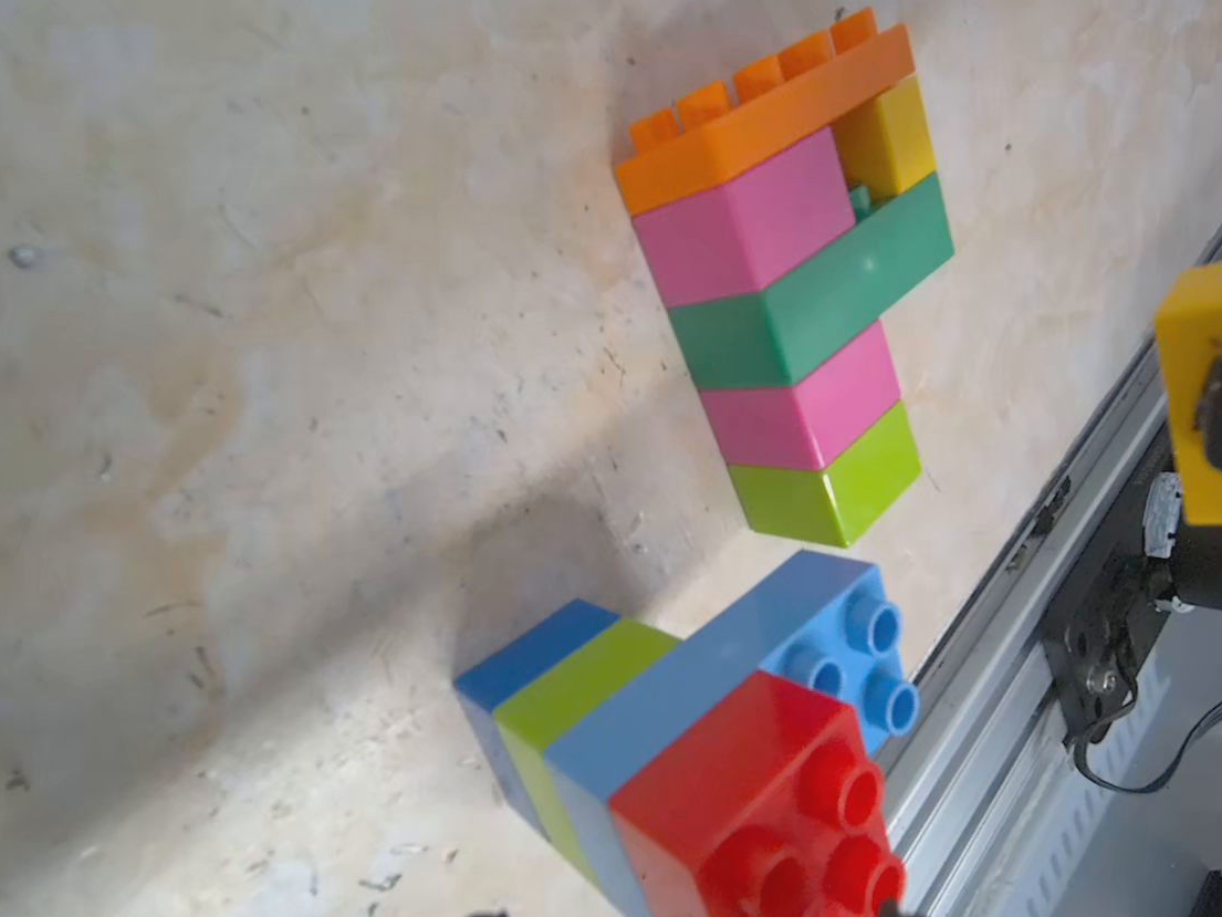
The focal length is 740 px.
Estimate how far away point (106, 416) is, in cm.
10.5
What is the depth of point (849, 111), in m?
0.15
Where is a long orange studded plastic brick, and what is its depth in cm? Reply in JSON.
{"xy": [801, 87], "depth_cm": 13.7}
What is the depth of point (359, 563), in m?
0.13
